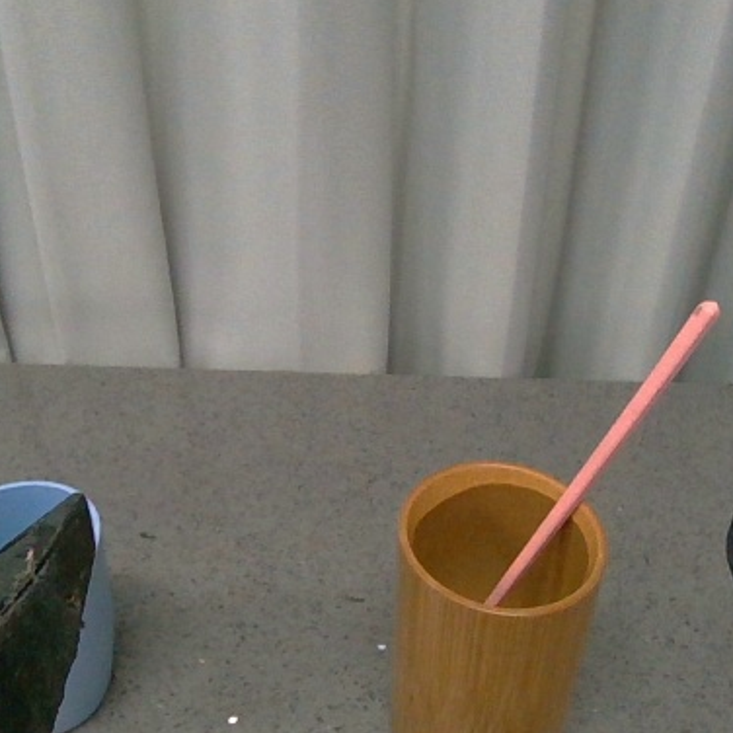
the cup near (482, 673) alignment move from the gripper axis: right: 5.0 cm, down: 19.0 cm
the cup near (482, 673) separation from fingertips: 22.9 cm
